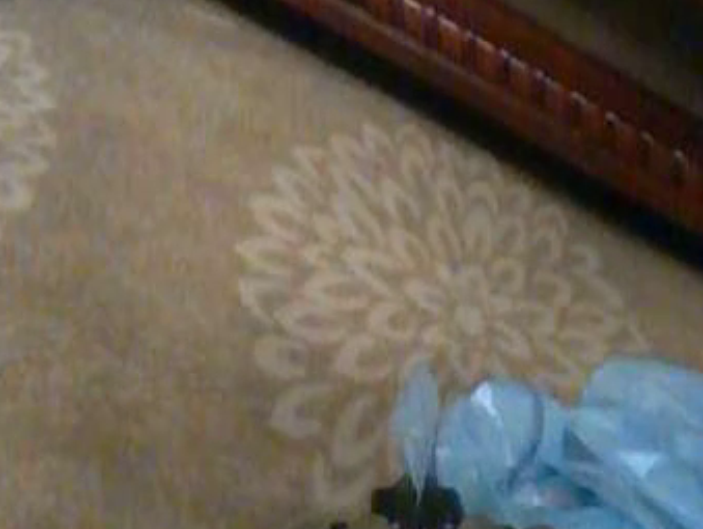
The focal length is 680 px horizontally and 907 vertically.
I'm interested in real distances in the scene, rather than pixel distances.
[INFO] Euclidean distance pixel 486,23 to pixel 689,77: 0.209 m.
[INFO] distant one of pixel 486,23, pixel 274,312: Pixel 486,23.
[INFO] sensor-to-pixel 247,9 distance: 0.822 m.
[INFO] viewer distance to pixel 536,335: 0.678 m.
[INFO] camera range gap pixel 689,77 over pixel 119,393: 0.172 m.
